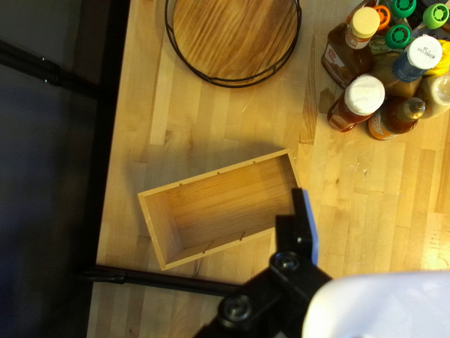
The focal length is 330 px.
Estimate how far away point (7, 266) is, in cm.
60.2
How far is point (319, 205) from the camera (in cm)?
61.5
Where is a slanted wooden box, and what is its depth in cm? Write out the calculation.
Position in the image: (208, 211)
Edges: (149, 232), (298, 186)
Apparent span = √((298 - 149)² + (232 - 186)²) = 156 px
True span ≈ 27.0 cm
Depth = focal length · true span / apparent span = 330 · 27.0 / 156 = 57.1 cm
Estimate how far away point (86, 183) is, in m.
0.802
